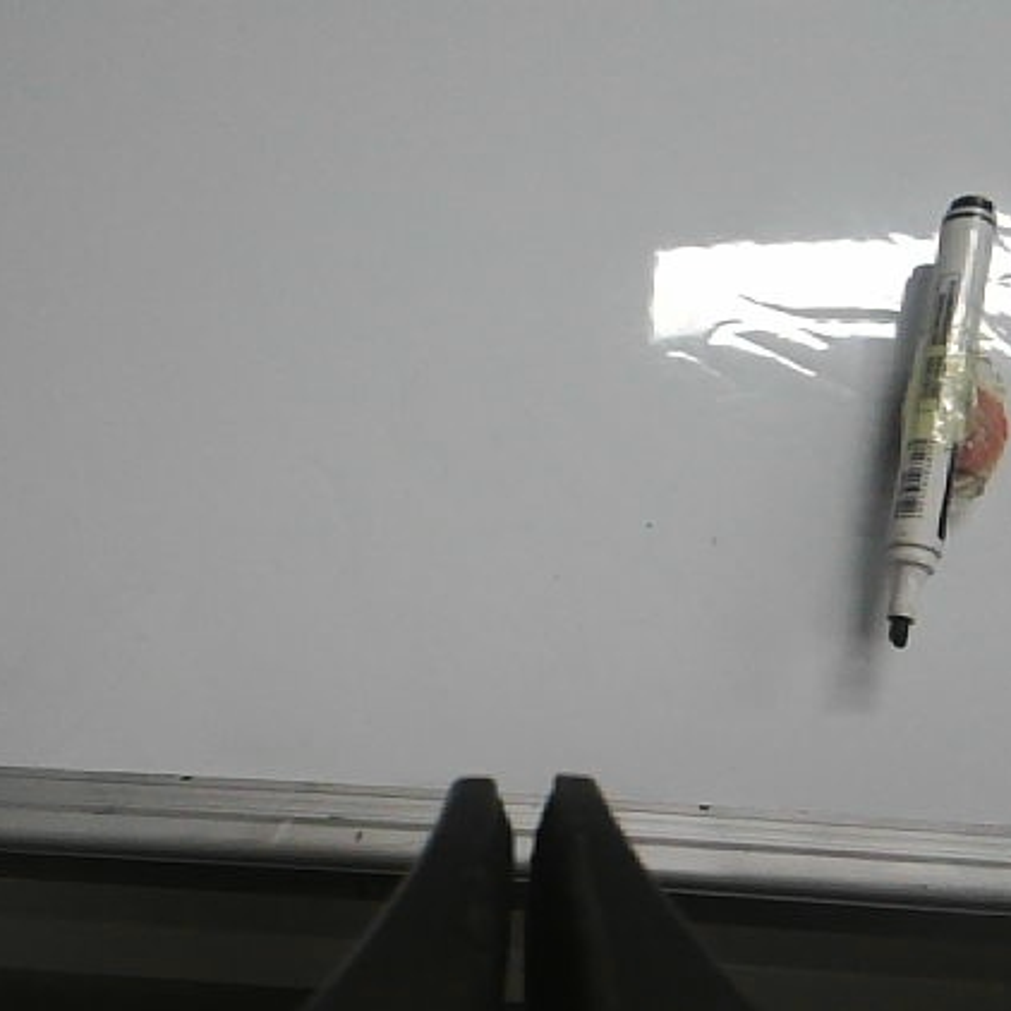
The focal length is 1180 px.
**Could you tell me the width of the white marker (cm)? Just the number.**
1.7

